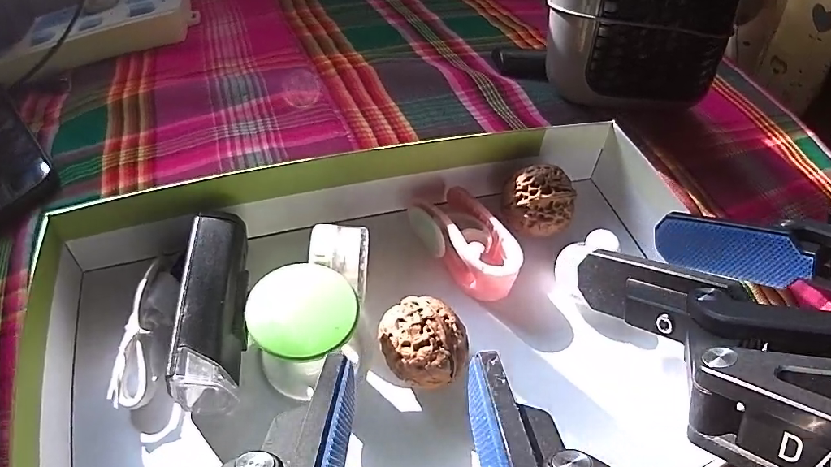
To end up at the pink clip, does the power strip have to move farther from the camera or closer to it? closer
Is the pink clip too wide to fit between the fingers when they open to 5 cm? no
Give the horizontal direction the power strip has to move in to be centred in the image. right
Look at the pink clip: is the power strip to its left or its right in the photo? left
